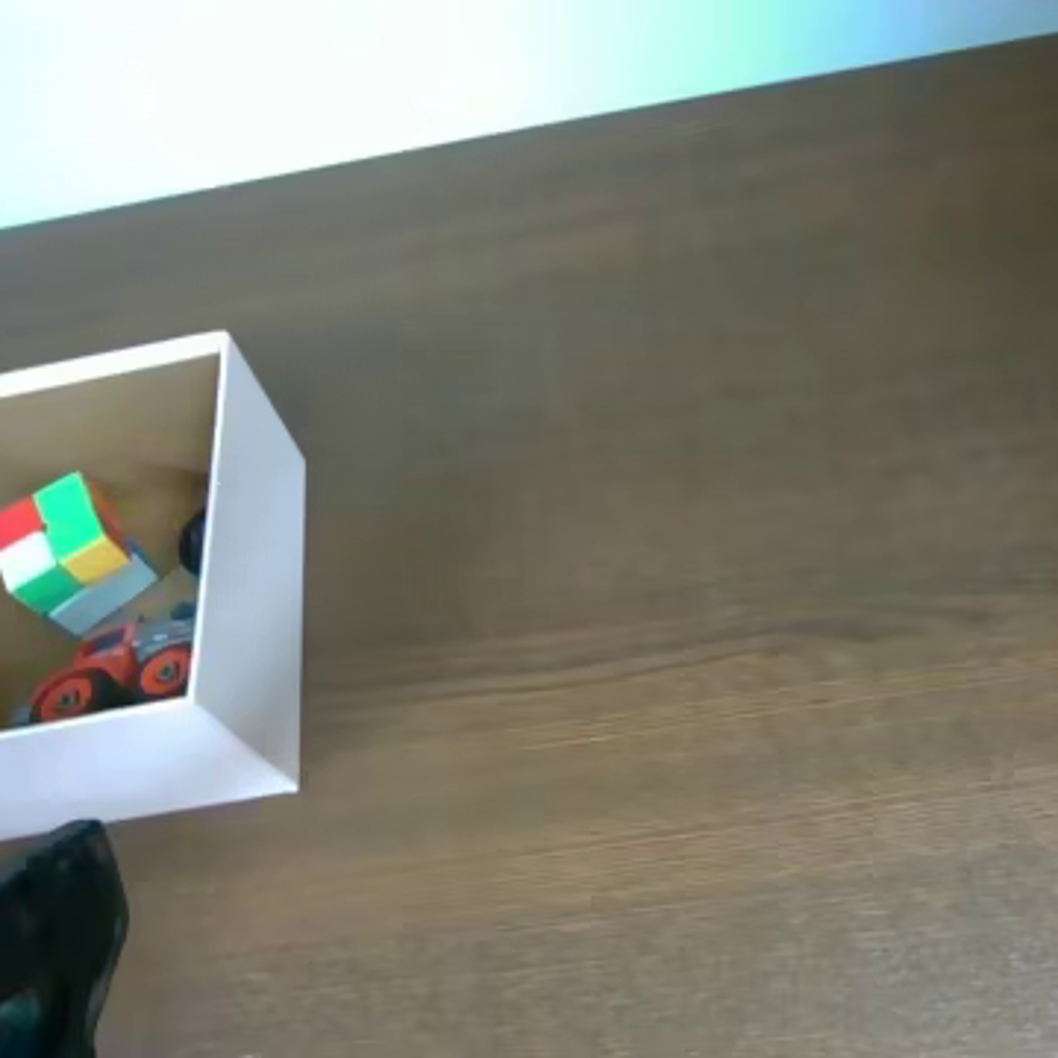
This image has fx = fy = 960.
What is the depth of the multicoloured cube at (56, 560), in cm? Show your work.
Physical size ≈ 5.5 cm
Opposite edges: (8, 591), (112, 525)
Size in pixels = √((112 − 8)² + (591 − 525)²) = 123 px
Depth = focal length × physical size ÷ size in pixels = 960 × 5.5 ÷ 123 = 42.9 cm
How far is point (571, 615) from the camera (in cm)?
45.2
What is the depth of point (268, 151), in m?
0.659
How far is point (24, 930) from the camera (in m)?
0.080
